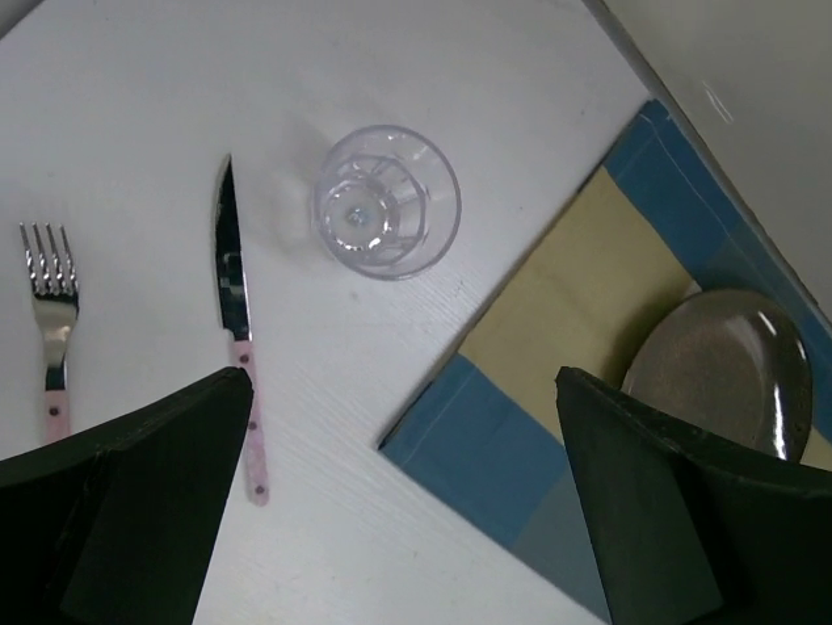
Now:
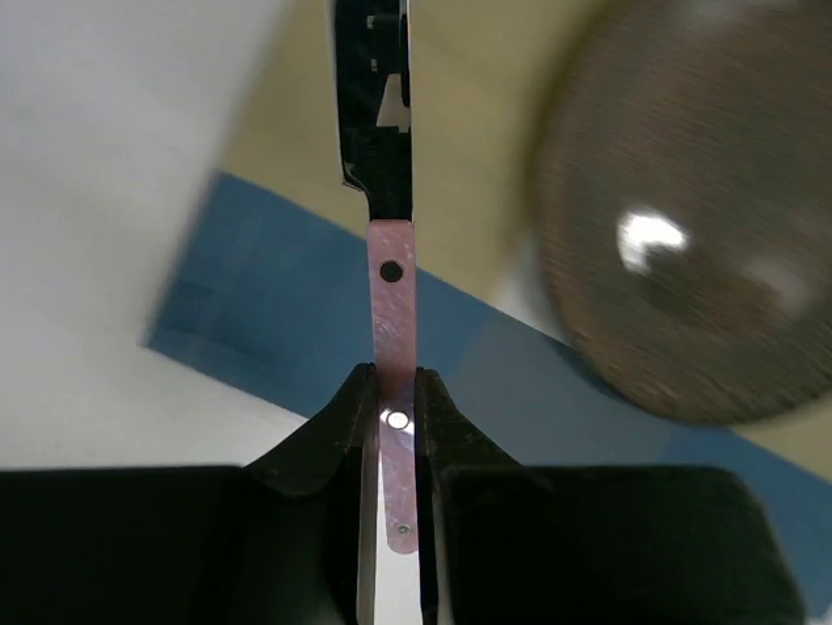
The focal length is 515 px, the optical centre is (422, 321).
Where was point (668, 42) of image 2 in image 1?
[681, 328]
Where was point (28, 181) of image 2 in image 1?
[343, 337]
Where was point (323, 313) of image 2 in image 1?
[484, 444]
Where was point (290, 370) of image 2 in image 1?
[456, 478]
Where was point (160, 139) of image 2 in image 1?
[425, 328]
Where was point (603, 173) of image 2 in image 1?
[642, 389]
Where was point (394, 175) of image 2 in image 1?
moved
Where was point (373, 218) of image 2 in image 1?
moved
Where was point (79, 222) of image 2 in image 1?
[363, 366]
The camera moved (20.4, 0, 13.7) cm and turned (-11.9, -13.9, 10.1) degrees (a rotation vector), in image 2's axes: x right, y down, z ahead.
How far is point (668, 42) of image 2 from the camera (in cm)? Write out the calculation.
In image 1: (681, 328)
Lens distortion: small
Without the rotation = (681, 328) rotated by (11.9, 13.9, -10.1) degrees = (861, 143)
Parallax in x = 861 − 668 = 193 px
Pixels from centre = 861 − 422 = 439 px
Depth = (focal length × move right − pixels from centre × move ahead) / parallax = (515 × 20.4 − 439 × 13.7) / 193 = (10506 − 6014.3) / 193 = 4491.7 / 193 = 23.3 cm
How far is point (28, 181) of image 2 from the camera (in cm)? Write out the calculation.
In image 1: (343, 337)
Lens distortion: small
Without the rotation = (343, 337) rotated by (11.9, 13.9, -10.1) degrees = (463, 232)
Parallax in x = 463 − 28 = 435 px
Pixels from centre = 463 − 422 = 41 px
Depth = (focal length × move right − pixels from centre × move ahead) / parallax = (515 × 20.4 − 41 × 13.7) / 435 = (10506 − 561.7) / 435 = 9944.3 / 435 = 22.9 cm
